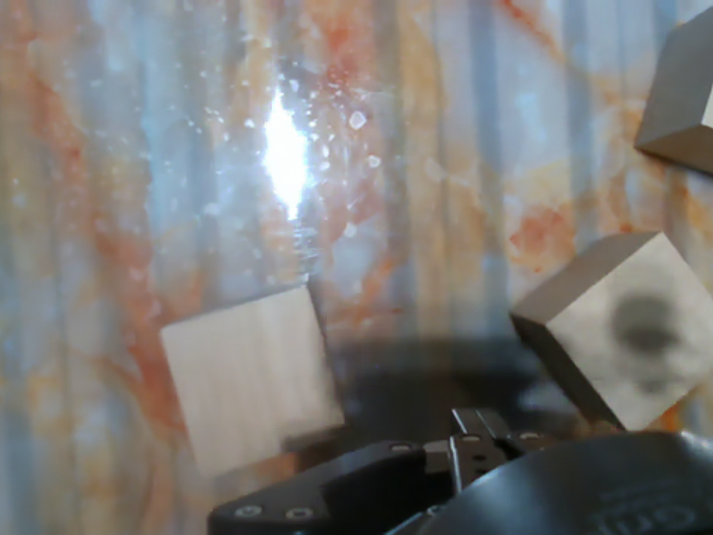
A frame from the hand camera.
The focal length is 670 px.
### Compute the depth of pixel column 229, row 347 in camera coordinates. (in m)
The camera is 0.258 meters from pixel column 229, row 347.

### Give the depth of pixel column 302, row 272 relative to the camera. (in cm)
I'd estimate 31.7 centimeters.

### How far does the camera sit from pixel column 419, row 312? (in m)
Close to 0.321 meters.

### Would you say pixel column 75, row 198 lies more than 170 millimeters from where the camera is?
yep

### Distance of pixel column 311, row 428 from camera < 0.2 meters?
nope

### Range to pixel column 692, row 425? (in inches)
The camera is 13.0 inches from pixel column 692, row 425.

